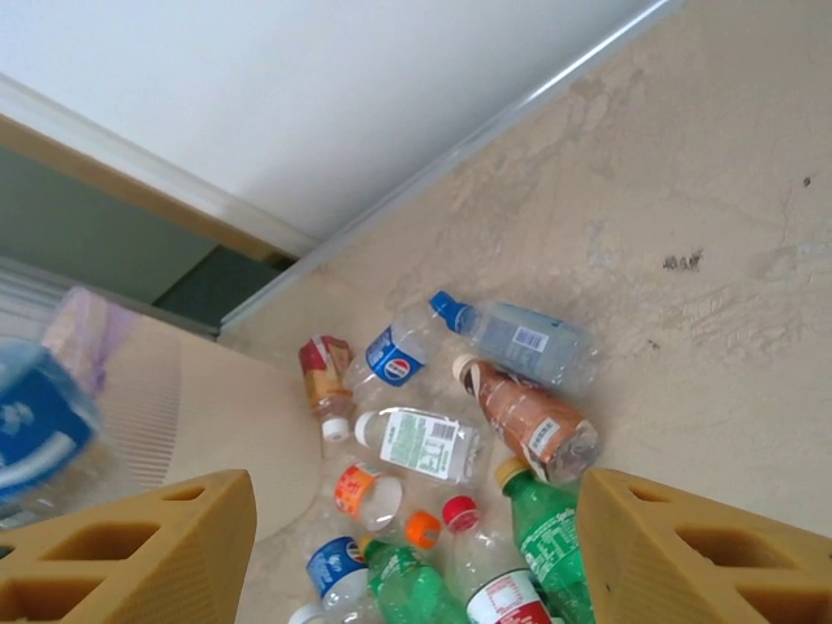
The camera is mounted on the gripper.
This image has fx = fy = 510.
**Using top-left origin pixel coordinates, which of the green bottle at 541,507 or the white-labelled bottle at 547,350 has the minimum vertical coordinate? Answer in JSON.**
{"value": "the white-labelled bottle"}

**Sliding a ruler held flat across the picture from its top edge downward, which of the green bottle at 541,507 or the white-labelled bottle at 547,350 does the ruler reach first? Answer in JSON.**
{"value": "the white-labelled bottle"}

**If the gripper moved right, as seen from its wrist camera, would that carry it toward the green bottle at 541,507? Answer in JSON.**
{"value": "yes"}

